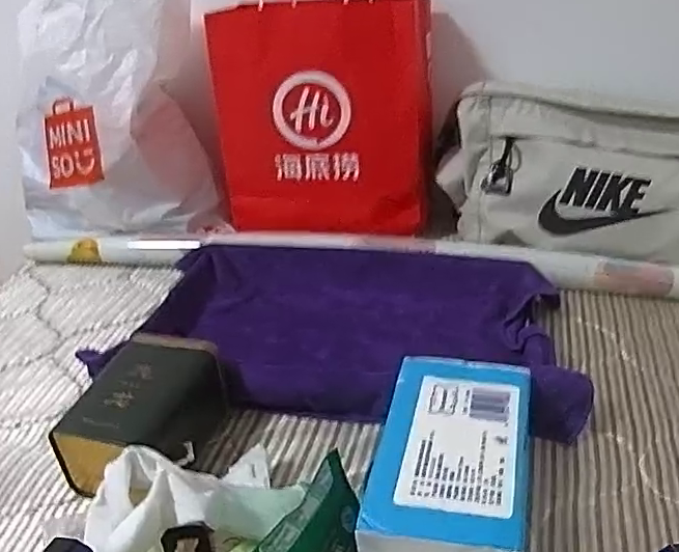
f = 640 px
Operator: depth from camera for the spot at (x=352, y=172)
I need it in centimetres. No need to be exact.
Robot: 70
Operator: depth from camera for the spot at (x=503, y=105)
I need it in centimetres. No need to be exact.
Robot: 65
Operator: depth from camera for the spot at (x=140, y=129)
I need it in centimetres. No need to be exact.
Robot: 67
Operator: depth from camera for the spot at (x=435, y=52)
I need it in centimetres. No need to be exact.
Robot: 73
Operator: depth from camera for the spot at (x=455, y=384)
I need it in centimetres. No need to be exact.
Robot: 41
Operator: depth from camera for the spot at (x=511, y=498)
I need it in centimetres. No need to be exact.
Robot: 32
